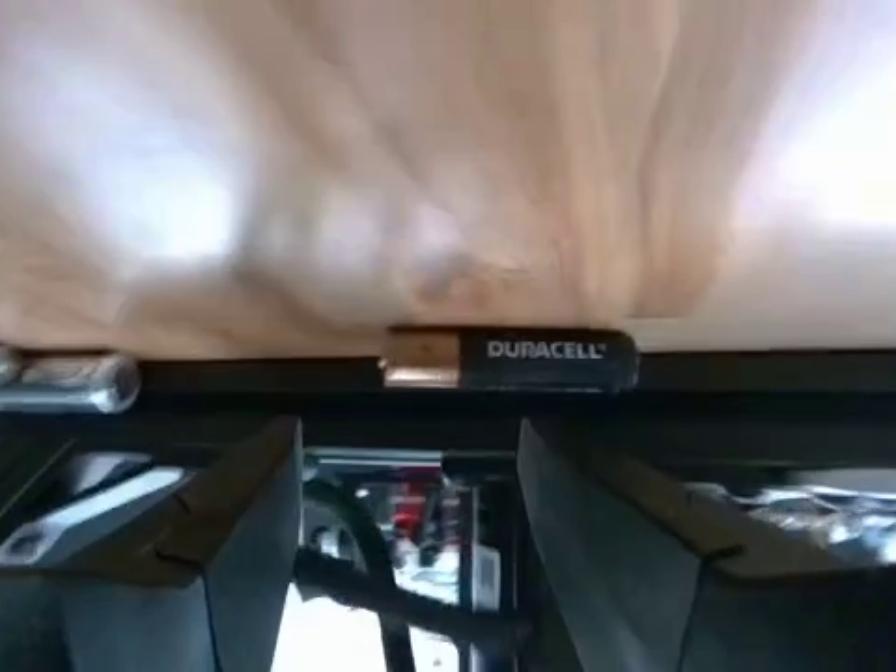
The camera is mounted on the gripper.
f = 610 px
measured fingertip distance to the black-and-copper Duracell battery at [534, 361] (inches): 1
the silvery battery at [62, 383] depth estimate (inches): 6
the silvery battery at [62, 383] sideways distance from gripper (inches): 3 to the left
